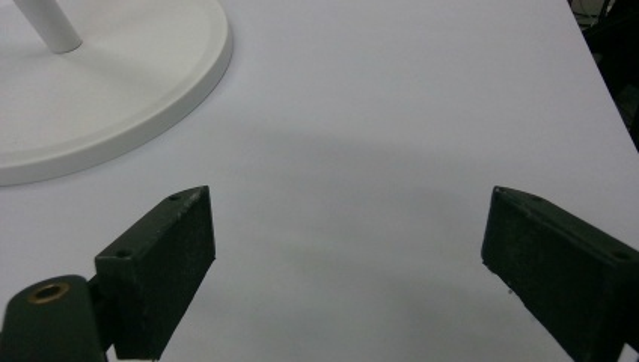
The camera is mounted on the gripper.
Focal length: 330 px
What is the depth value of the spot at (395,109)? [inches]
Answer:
7.1 inches.
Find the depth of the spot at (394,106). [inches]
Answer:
7.1 inches.
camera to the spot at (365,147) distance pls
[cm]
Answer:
16.3 centimetres.
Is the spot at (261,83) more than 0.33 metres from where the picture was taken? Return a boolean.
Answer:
False
